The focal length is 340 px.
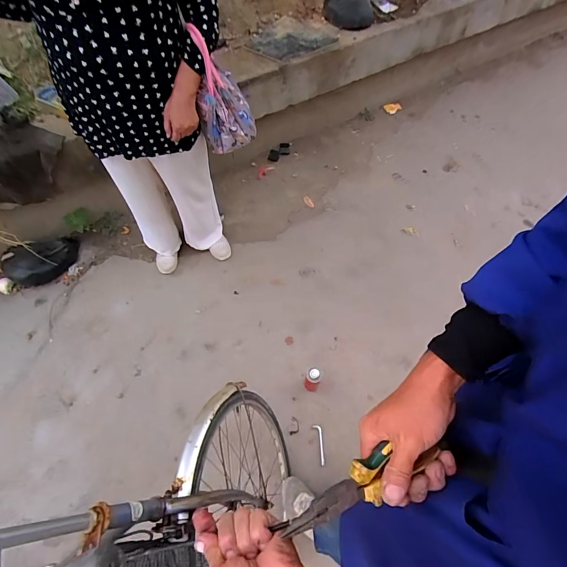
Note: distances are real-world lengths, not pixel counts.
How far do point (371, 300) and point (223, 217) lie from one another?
0.77 meters

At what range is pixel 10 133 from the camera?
1144 millimetres

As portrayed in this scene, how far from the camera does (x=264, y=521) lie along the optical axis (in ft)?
1.17

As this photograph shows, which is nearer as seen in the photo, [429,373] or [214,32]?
[429,373]

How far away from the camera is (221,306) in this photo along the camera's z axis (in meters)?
1.43

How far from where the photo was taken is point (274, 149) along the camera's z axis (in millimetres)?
1765

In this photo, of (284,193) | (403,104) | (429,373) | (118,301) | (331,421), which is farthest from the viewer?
(403,104)

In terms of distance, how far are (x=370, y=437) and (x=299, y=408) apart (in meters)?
0.94

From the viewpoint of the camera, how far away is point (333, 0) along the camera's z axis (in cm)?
174.0

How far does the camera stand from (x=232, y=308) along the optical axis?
1.42 m

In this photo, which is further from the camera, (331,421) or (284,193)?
(284,193)

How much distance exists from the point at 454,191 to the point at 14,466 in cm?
214.8

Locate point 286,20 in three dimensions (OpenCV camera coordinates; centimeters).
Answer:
(1.5, -116.0, 151.9)

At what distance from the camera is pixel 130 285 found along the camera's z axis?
4.645ft

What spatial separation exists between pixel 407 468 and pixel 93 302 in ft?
4.49

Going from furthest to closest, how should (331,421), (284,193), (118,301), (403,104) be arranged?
(403,104) > (284,193) > (118,301) > (331,421)

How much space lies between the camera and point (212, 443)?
2.674 feet

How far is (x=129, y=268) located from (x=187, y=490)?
1.02 m

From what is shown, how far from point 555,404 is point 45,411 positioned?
1.44 meters

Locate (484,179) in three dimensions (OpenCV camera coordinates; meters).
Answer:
(1.055, -0.543, 1.806)

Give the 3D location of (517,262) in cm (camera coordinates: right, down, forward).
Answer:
(23.0, -2.1, 33.7)

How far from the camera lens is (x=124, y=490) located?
43.65 inches

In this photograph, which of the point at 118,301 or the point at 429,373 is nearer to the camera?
the point at 429,373
